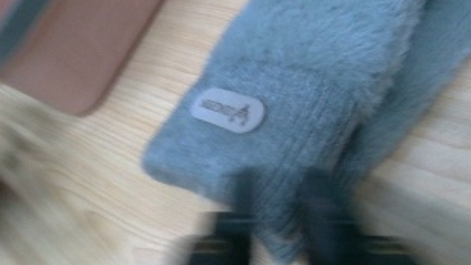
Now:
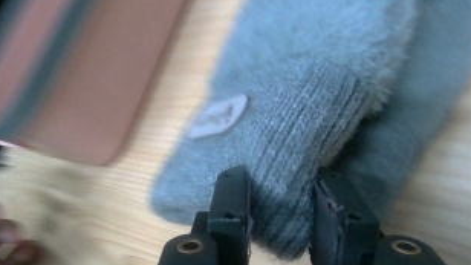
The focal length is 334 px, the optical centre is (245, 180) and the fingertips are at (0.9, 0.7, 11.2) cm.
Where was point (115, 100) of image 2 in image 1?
[96, 53]
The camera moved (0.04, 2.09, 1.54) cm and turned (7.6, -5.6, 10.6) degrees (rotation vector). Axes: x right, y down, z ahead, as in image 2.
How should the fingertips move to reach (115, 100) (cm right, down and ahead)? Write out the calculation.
In image 1: (96, 53)
Lens distortion: small
Corrected for the turn = (96, 53) rotated by (-7.6, 5.6, -10.6) degrees = (123, 129)
Parallax in y = 129 - 100 = 29 px
Pixels from centre = 129 - 180 = -51 px
Depth = (focal length * move down - pixels from centre * move ahead) / parallax = (334 * 2.09 - (-51) * 1.54) / 29 = (698.06 - (-78.54)) / 29 = 776.6 / 29 = 26.8 cm
Right of the camera = (x - centre x) * depth / focal length = (115 - 245) * 26.8 / 334 = -10.4 cm
Down from the camera = (y - centre y) * depth / focal length = (100 - 180) * 26.8 / 334 = -6.4 cm
Offset = (right, down, depth) - fingertips = (-10.4, -6.4, 26.8) - (0.9, 0.7, 11.2) = (-11.3, -7.1, 15.6) cm
Between the fingers? no
